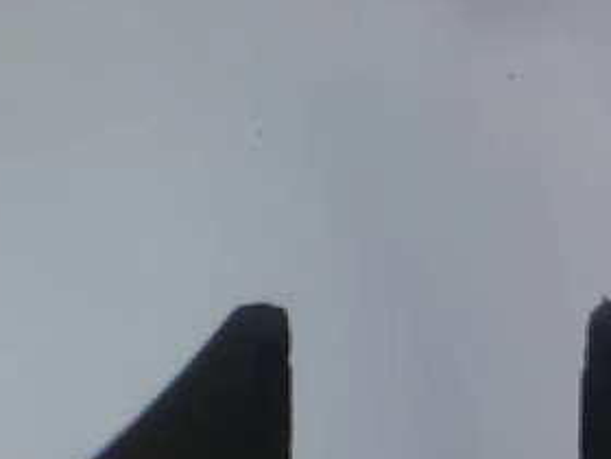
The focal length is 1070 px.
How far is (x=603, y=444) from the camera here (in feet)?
0.358

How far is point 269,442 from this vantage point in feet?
0.357

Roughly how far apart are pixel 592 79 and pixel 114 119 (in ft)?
0.493

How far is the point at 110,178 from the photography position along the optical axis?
32.9 cm

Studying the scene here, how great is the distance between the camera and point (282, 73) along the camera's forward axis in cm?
33.2

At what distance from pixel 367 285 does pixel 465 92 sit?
6.8cm

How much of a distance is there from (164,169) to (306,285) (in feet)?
0.181

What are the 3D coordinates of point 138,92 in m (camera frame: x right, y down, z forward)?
(-0.050, -0.041, 0.330)

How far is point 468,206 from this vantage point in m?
0.335

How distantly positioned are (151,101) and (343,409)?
109 mm

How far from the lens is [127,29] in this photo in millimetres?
329

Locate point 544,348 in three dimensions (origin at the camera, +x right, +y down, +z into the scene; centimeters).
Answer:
(7.5, 3.7, 33.6)

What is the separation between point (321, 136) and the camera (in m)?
0.332

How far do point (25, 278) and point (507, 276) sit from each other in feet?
0.472

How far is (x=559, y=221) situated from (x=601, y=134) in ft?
0.103

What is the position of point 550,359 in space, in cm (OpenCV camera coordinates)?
(7.7, 4.1, 33.6)

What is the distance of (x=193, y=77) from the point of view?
1.084 feet

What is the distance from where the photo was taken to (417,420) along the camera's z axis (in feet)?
1.096
